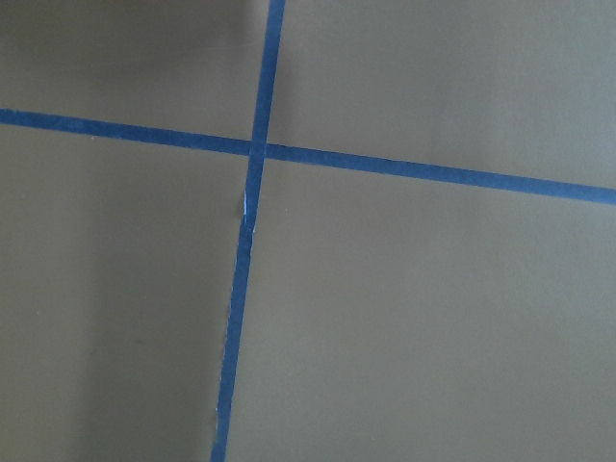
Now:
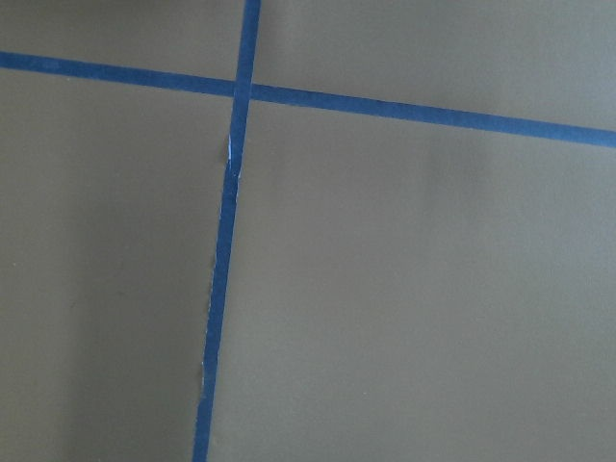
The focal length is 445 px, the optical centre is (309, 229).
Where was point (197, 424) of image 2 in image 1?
out of view
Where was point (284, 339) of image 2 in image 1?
[295, 386]
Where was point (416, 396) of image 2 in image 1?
[422, 442]
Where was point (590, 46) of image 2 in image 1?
[590, 108]
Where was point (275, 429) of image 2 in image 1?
out of view
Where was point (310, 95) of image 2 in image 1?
[322, 154]
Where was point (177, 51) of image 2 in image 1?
[196, 112]
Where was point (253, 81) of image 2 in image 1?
[268, 141]
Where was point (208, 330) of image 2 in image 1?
[222, 377]
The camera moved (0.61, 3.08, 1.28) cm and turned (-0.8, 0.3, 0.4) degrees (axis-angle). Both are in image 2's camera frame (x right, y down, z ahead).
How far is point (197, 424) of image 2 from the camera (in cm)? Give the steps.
Match in image 1: out of view, so can't triangulate
Depth ≈ 29.6 cm
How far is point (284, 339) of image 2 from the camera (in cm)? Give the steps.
Match in image 1: (295, 386)
Lens distortion: small
Without the rotation = (295, 386) rotated by (0.8, -0.3, -0.4) degrees = (294, 379)
Shift in y = 379 − 339 = 40 px
Pixels from centre = 379 − 229 = 150 px
Depth = (focal length × move down − pixels from centre × move ahead) / shift = (445 × 3.08 − 150 × 1.28) / 40 = (1370.6 − 192) / 40 = 1178.6 / 40 = 29.5 cm
